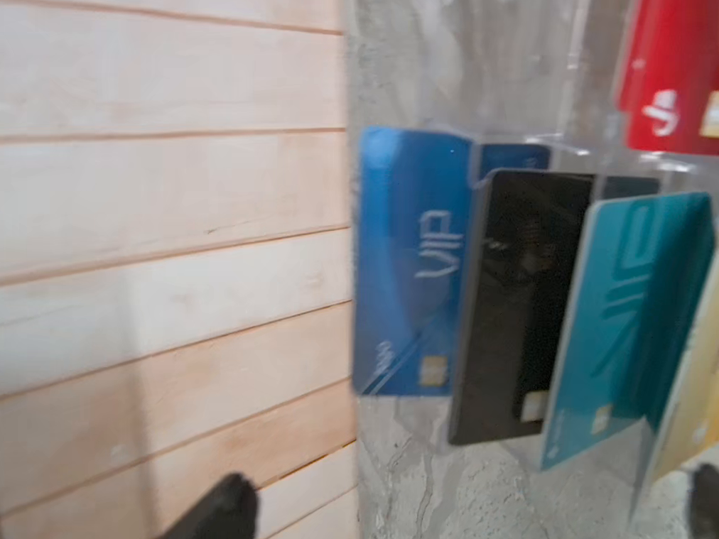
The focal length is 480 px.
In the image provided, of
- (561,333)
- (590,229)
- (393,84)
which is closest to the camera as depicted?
(590,229)

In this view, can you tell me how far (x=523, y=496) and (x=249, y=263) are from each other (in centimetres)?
24.7

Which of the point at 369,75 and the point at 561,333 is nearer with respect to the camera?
the point at 561,333

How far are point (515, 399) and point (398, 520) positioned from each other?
0.298 metres

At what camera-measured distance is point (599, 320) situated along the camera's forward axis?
13.1 centimetres

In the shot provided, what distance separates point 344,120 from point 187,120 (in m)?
0.113

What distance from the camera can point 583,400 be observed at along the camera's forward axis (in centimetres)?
14.4

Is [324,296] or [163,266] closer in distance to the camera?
[163,266]

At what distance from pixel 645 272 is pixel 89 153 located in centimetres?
32.2

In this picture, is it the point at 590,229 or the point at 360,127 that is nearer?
the point at 590,229

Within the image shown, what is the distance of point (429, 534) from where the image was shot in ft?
1.208

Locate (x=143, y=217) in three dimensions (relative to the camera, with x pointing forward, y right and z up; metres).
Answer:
(0.353, -0.135, 0.034)

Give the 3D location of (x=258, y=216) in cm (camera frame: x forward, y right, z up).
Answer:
(38.8, -7.1, 3.9)

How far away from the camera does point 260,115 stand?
367 millimetres

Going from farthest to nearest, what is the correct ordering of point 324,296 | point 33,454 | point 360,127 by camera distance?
point 324,296 → point 33,454 → point 360,127

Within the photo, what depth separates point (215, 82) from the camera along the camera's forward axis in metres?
0.348

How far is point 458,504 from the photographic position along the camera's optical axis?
0.329m

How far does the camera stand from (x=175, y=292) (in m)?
0.377

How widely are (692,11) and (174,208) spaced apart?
1.088 ft

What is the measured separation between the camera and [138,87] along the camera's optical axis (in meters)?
0.330

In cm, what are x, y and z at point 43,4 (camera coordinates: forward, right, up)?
(29.9, -16.8, 13.9)

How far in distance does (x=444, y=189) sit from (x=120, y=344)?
0.301 metres

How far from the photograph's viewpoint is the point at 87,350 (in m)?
0.362
